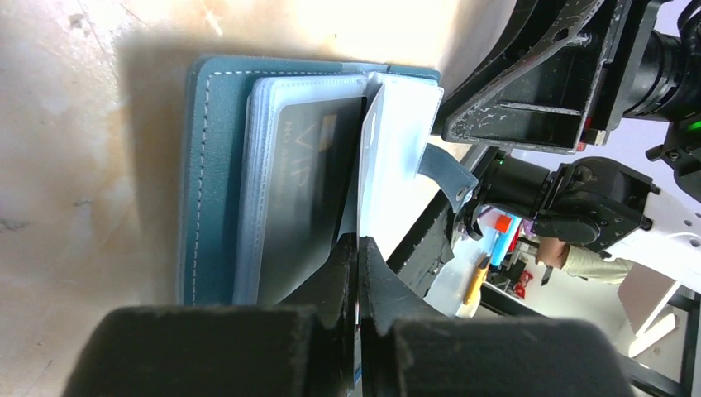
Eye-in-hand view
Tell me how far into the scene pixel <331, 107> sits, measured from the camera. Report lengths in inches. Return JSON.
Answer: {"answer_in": 4.6}
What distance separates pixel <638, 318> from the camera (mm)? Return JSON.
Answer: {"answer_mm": 913}
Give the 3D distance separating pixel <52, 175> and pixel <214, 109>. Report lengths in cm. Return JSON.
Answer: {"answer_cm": 3.4}
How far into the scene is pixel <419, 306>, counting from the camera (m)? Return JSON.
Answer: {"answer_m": 0.078}
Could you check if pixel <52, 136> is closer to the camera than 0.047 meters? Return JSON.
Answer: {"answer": false}
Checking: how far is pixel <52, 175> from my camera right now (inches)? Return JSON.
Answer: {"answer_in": 2.7}
